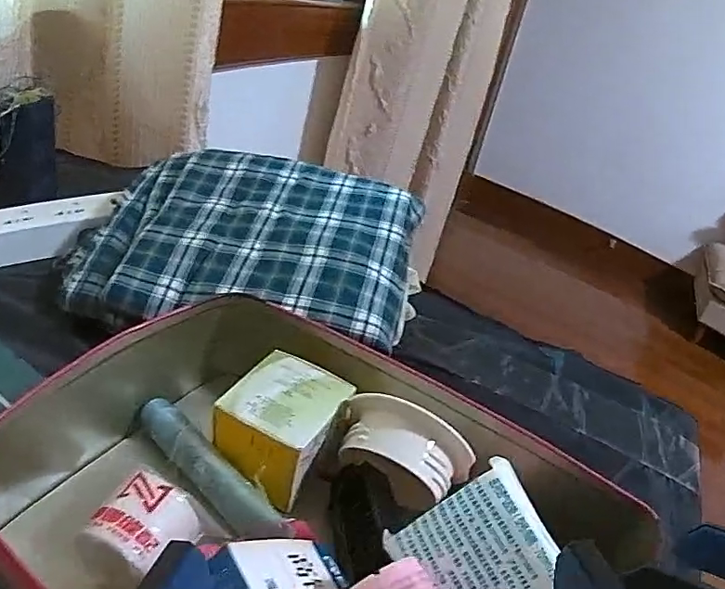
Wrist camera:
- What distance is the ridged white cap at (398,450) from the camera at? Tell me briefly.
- The depth is 0.229 metres.
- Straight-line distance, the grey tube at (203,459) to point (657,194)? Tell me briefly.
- Just about 2.578 metres.
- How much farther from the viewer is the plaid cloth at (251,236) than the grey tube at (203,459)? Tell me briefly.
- My estimate is 0.105 metres.
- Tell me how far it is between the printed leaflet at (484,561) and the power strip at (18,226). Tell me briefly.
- I'd say 0.389 metres.
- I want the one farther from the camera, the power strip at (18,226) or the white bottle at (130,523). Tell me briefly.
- Farther: the power strip
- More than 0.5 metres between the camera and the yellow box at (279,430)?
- no
